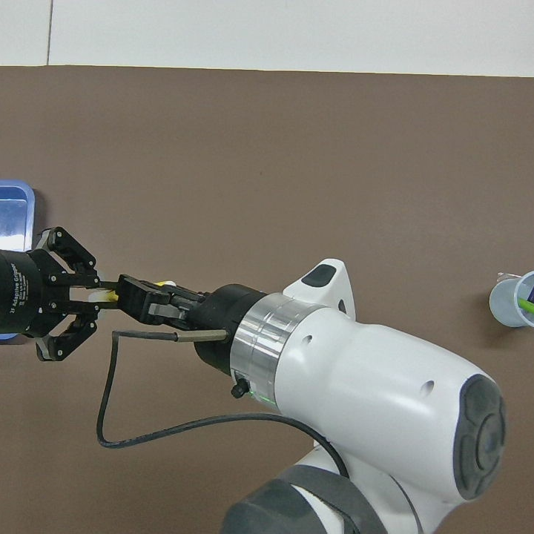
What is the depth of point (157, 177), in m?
0.903
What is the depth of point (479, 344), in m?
0.862
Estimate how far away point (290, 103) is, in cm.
92.9
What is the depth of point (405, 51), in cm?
94.3
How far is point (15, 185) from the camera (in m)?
0.861
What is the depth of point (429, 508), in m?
0.326
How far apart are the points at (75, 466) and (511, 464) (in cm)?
71.7
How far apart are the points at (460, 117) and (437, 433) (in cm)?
79.3
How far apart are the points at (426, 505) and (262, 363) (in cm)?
13.9
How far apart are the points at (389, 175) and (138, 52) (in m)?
0.511
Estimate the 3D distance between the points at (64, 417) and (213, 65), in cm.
66.7
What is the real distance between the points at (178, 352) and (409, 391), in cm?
61.3
